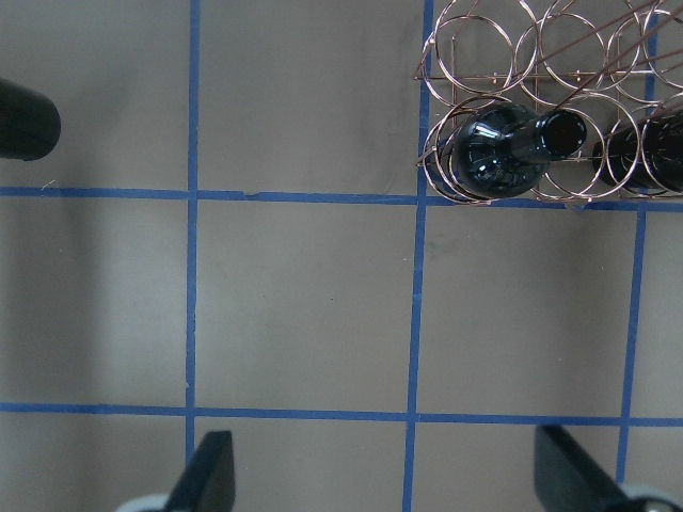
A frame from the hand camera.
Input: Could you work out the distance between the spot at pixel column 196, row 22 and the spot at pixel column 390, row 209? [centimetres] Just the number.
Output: 27.9
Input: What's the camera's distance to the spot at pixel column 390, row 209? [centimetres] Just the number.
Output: 52.8
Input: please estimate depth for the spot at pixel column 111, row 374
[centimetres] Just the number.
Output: 54.1
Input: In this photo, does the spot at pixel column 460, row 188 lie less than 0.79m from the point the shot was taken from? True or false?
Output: true
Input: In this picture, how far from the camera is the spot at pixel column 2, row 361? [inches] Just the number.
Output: 21.2
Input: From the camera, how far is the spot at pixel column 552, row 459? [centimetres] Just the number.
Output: 13.2
